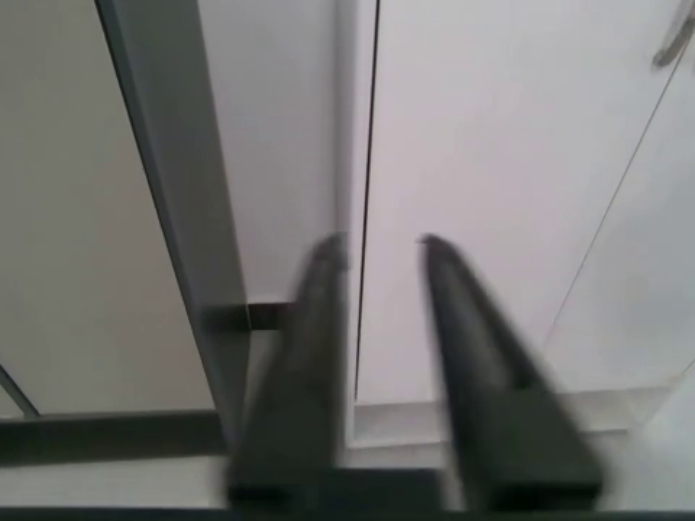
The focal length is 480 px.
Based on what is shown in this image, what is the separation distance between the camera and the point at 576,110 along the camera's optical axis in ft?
1.302

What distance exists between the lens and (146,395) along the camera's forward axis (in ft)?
2.047

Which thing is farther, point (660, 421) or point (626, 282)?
point (660, 421)

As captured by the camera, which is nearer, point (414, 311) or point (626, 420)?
point (414, 311)

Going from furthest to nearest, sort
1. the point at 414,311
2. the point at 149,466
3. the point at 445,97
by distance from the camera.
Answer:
the point at 149,466 → the point at 414,311 → the point at 445,97

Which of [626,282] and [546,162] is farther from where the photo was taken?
[626,282]

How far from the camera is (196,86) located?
54.0cm

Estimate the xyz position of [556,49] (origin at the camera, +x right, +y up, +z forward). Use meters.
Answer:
(0.160, 0.161, 0.361)

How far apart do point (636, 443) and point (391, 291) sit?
0.582m

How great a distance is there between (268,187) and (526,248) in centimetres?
41.2

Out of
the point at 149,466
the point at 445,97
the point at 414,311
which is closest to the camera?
the point at 445,97

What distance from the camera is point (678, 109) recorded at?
404mm

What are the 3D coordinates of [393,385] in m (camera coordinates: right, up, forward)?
(0.063, -0.174, 0.651)

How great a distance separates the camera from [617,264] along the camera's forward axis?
53.2cm

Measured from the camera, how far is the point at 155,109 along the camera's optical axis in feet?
1.297

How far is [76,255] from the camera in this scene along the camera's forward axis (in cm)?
45.7

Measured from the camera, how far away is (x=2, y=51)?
1.100 ft

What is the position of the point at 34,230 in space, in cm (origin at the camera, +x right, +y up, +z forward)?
(-29.1, 2.7, 43.4)

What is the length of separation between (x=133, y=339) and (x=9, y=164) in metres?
0.234

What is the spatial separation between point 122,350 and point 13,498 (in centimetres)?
36.4

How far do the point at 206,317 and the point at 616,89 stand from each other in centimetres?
48.2

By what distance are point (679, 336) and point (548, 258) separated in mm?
303

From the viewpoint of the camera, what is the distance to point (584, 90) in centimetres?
38.6
